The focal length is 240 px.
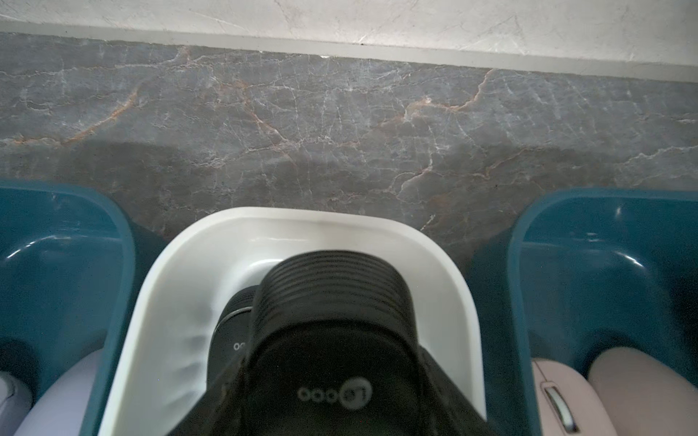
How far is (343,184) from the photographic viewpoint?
0.672 ft

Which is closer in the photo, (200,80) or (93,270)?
(93,270)

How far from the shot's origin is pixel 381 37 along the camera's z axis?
0.857 feet

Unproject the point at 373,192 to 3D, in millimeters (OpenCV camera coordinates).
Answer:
(30, -20, 203)

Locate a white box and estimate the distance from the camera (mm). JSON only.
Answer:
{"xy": [302, 215], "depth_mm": 130}

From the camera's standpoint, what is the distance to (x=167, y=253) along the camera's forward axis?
0.122 m

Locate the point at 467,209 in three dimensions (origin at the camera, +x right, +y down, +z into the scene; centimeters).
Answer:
(10.6, -0.6, 19.8)

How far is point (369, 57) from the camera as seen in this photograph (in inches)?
9.77

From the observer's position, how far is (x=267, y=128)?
220 millimetres

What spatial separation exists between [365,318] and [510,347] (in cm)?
9.4

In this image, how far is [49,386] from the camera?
0.532ft

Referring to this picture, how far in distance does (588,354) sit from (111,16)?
0.517m

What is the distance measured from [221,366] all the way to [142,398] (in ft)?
0.115

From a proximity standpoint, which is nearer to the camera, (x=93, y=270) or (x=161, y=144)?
(x=93, y=270)

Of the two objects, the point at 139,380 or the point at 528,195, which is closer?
the point at 139,380

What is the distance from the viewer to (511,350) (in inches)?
4.51

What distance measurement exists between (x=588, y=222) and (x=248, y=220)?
0.214 m

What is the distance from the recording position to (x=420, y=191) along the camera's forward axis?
0.202 m
